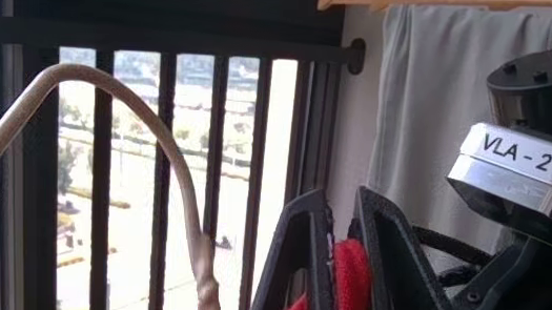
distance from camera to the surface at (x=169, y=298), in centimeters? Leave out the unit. 120.6
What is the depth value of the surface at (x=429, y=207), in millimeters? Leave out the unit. 923
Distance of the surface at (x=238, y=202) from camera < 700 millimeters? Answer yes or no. No.
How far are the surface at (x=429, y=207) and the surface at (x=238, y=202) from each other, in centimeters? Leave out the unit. 50.1
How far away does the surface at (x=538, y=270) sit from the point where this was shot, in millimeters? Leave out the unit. 272
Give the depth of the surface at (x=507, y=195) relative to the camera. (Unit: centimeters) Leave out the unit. 24.8
